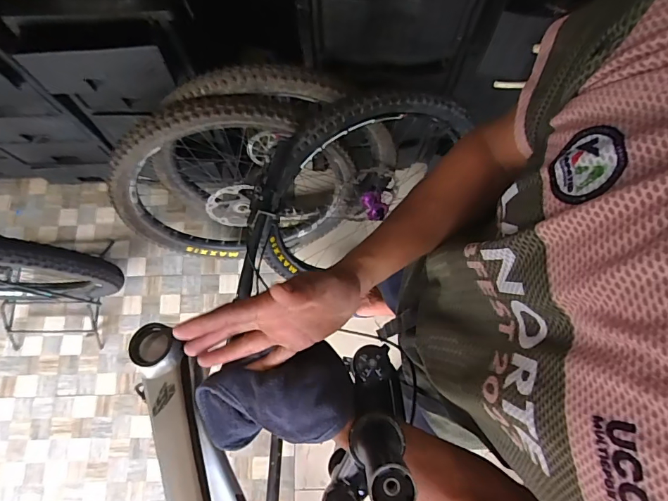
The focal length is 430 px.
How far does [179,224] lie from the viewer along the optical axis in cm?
160.2

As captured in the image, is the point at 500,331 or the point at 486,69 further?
the point at 486,69

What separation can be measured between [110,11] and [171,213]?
2.519ft

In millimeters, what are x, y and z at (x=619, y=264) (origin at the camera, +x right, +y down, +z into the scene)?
(143, 7, 214)

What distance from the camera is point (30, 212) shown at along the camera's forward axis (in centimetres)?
161.2

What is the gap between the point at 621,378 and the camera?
215mm

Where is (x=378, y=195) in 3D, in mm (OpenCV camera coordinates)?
(127, -159, 1232)

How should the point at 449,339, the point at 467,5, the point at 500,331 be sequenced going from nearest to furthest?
the point at 500,331, the point at 449,339, the point at 467,5

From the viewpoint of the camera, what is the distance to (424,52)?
3.330 feet

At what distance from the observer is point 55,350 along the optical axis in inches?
57.68

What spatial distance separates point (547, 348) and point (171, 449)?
373mm

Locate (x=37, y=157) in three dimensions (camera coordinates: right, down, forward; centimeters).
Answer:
(-99.0, -31.2, 143.1)

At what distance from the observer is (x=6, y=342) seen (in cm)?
147.5

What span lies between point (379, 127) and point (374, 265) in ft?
2.460

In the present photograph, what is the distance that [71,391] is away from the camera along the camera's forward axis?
4.725 feet

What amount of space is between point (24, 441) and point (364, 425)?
59.27 inches

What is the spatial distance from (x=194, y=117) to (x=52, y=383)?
3.612ft

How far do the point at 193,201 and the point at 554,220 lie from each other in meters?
1.242

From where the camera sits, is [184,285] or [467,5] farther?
[184,285]

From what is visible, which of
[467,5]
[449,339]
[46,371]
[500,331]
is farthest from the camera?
[46,371]

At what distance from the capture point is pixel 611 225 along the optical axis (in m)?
0.225

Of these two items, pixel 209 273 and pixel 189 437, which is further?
pixel 209 273

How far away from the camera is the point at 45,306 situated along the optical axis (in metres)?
1.498
